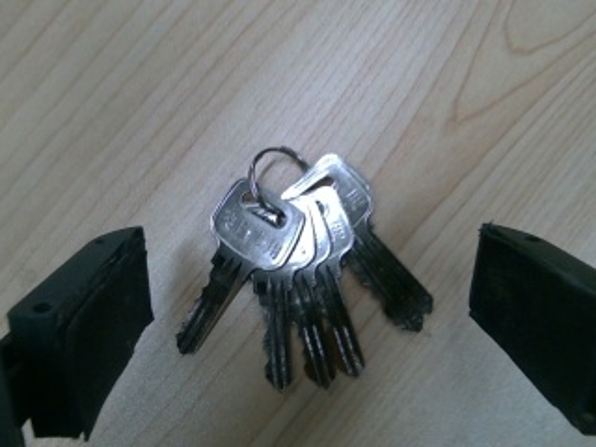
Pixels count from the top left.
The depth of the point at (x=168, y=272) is 11.5 cm.
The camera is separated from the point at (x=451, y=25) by 12.5 cm.
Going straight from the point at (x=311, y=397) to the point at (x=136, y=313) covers 5.4 cm.
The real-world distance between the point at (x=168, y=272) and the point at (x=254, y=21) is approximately 8.1 cm.
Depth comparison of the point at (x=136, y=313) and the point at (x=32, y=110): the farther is the point at (x=32, y=110).
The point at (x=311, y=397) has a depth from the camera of 11.1 cm.
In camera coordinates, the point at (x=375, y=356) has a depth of 11.2 cm.
